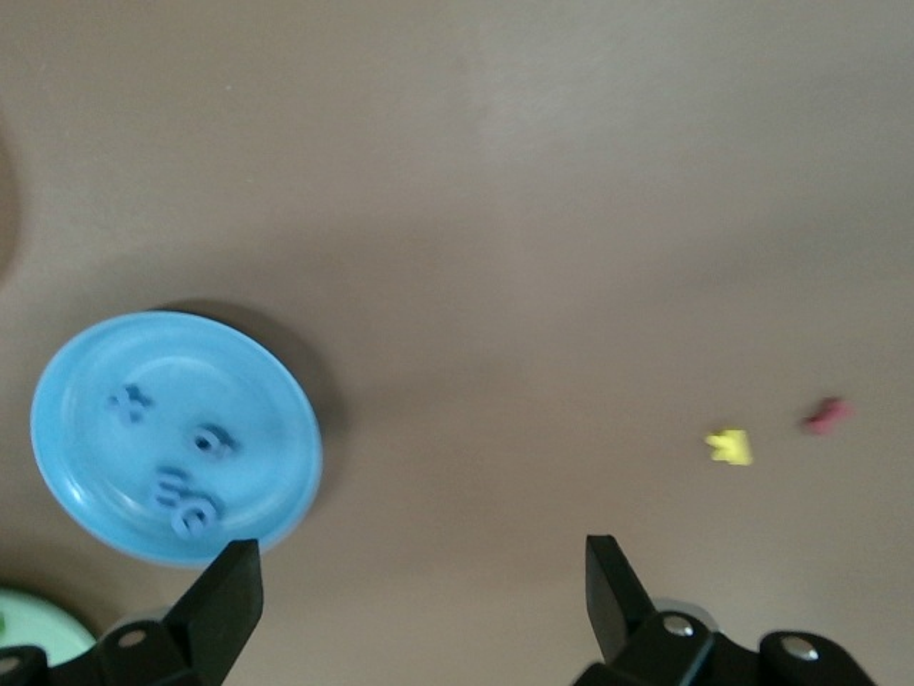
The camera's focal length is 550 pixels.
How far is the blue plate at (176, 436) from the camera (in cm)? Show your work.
Physical size ≈ 19.7 cm
Edge pixels: (41, 472), (308, 402)
Apparent size = √((308 - 41)² + (472 - 402)²) = 276 px
Depth = focal length × physical size / apparent size = 550 × 19.7 / 276 = 39.3 cm
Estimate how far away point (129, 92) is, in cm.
34.4
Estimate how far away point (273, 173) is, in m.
0.364
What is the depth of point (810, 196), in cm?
39.1
